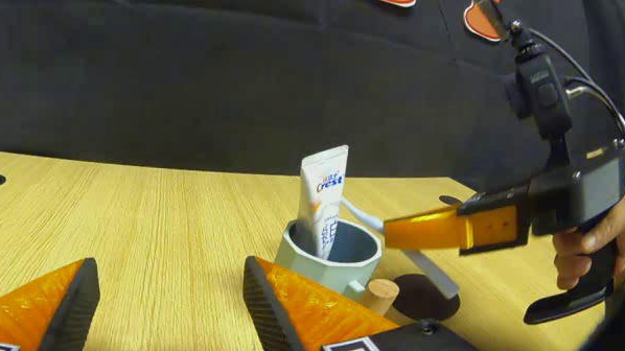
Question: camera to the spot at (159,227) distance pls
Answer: 379mm

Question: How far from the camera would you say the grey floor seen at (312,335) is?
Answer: The camera can't see the grey floor from here.

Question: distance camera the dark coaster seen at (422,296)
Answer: 352mm

